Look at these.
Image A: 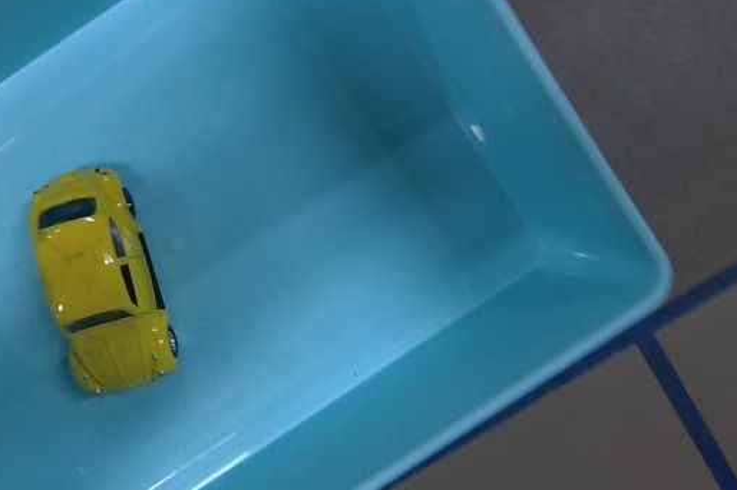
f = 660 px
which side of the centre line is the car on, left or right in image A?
left
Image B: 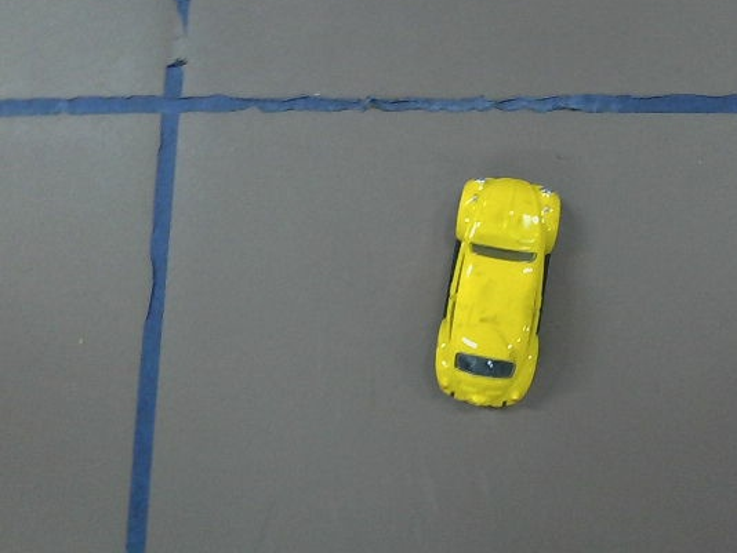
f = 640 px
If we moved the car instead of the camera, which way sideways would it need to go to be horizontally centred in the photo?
left
